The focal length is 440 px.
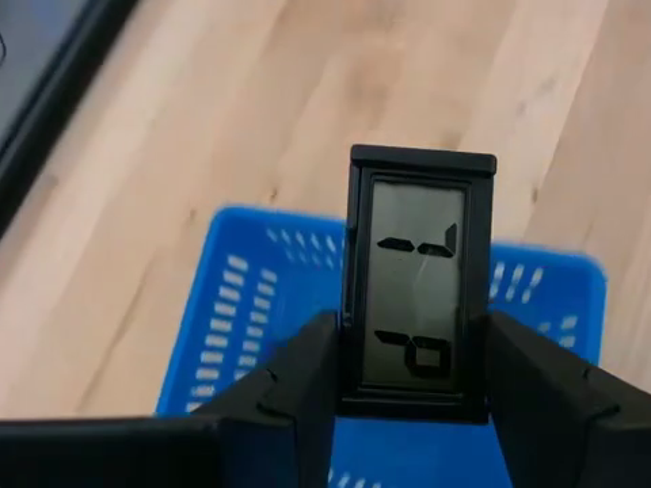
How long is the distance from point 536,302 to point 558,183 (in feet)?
0.26

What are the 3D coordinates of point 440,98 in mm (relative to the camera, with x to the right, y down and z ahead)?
(67, -84, 249)

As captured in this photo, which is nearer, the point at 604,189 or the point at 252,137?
the point at 604,189

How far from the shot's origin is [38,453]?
0.04m

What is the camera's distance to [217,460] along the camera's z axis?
0.137ft

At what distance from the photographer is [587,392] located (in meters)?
0.06

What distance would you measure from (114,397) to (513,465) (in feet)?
0.78

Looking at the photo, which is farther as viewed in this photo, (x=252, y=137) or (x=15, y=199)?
(x=15, y=199)

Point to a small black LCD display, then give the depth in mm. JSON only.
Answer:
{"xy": [419, 283], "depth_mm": 98}

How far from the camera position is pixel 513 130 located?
231 mm

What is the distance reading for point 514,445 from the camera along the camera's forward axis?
0.271ft

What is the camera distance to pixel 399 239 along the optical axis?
0.324ft

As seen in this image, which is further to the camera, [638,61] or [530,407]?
[638,61]

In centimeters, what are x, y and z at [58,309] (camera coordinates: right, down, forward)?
(-16.4, 4.1, 28.7)

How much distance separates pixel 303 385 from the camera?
7.0 cm

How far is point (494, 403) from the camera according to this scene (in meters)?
0.09

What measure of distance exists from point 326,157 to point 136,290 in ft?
0.46

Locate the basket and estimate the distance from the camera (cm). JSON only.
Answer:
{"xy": [248, 326], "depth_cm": 21.6}

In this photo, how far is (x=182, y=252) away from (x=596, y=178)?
0.23 meters
